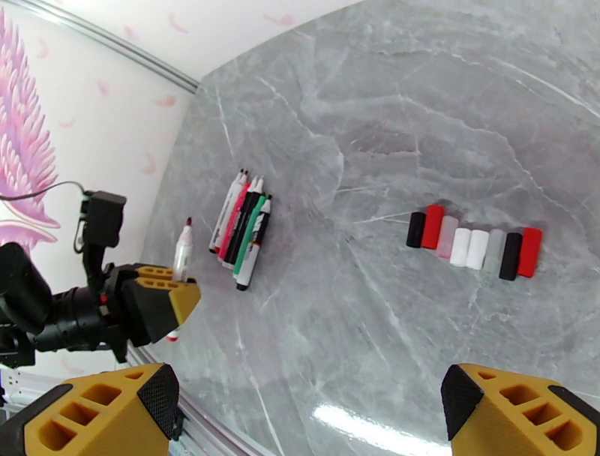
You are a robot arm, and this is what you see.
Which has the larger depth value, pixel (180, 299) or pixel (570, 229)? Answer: pixel (180, 299)
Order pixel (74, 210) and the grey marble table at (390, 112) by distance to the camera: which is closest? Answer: grey marble table at (390, 112)
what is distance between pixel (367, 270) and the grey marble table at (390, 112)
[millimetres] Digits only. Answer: 182
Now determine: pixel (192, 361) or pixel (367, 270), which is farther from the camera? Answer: pixel (192, 361)
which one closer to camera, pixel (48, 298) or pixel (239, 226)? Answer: pixel (48, 298)
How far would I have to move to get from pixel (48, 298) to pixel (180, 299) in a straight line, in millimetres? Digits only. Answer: 135
